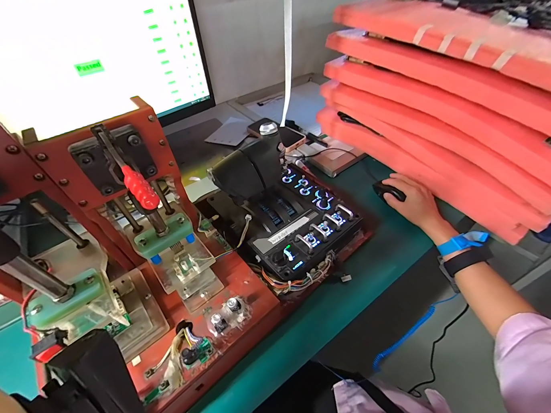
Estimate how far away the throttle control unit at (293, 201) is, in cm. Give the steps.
Endpoints: (236, 150), (323, 261)
Actual size ≈ 24.0 cm
Apparent size = √((323 - 236)² + (261 - 150)²) = 141 px
Focal length ≈ 240 px
Depth = focal length × actual size / apparent size = 240 × 24.0 / 141 = 40.9 cm
